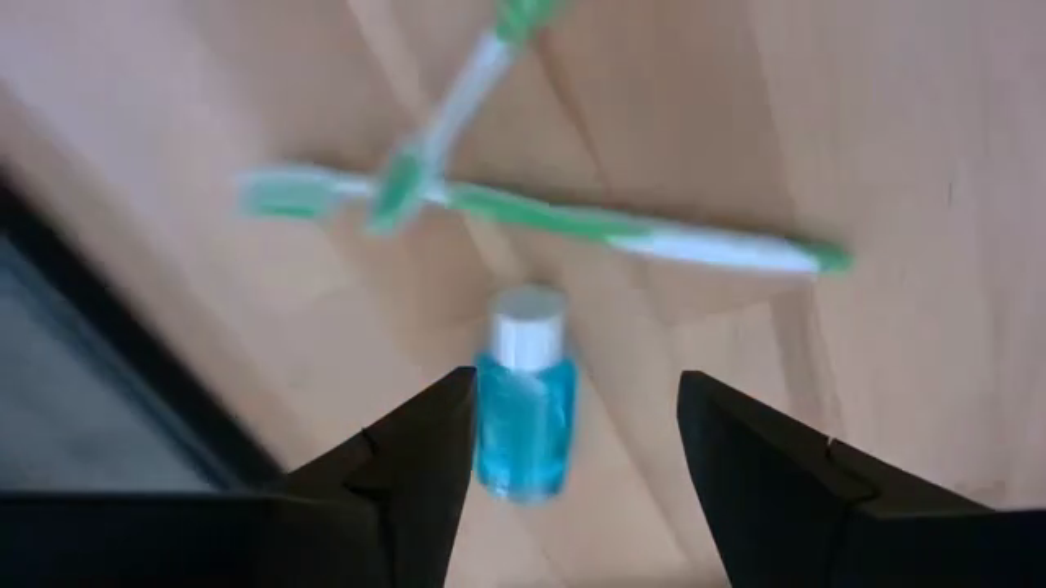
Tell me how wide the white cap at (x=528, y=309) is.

Around 0.9 in.

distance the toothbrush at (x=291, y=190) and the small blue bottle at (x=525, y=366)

Around 3.6 in.

